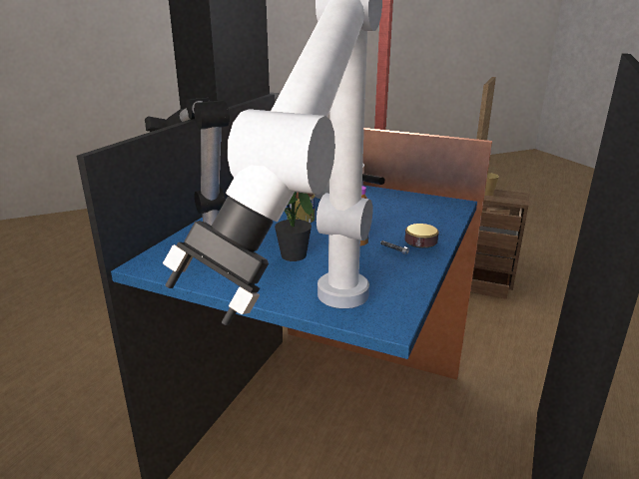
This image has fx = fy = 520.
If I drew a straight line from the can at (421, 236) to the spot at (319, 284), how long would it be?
about 35.7 centimeters
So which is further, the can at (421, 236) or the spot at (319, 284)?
the can at (421, 236)
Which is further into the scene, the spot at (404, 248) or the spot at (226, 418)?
the spot at (226, 418)
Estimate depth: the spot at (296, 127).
about 52.4 centimeters
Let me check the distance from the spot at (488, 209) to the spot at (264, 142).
about 214.8 centimeters
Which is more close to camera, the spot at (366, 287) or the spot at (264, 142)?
the spot at (264, 142)
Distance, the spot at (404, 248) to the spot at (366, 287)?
about 24.5 centimeters
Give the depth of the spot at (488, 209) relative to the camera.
about 249.3 centimeters
